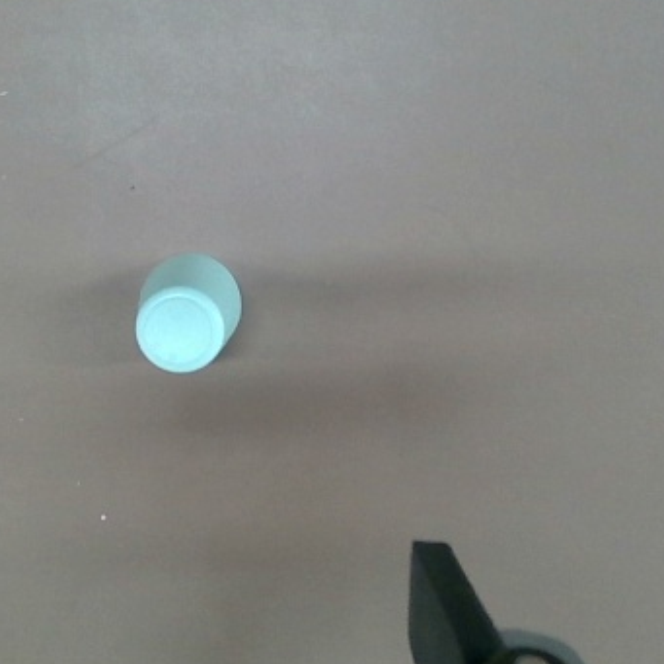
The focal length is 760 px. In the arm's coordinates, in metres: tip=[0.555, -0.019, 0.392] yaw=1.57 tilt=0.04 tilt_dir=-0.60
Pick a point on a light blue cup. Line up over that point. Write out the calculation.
Light blue cup: pixel (191, 296)
Spot straight below the gripper: (238, 289)
Gap right in the picture ≈ -0.026 m
Gap up in the picture ≈ 0.009 m
Picture right, in the arm's axes = (cos(yaw), sin(yaw)) = (cos(1.57), sin(1.57)) = (0.001, 1.000)
Picture up, in the arm's axes = (-sin(yaw), cos(yaw)) = (-1.000, 0.001)
Move = gap right × picture right + gap up × picture up = -0.026 × (0.001, 1.000) + 0.009 × (-1.000, 0.001) = (-0.009, -0.026) m
New position = tip + move = (0.555, -0.019) + (-0.009, -0.026) = (0.546, -0.045) m
Distance to move = √((-0.009)² + (-0.026)²) = 0.028 m
Lined up before moving (within 0.02 m)? 0.028 ≥ 0.02, so no
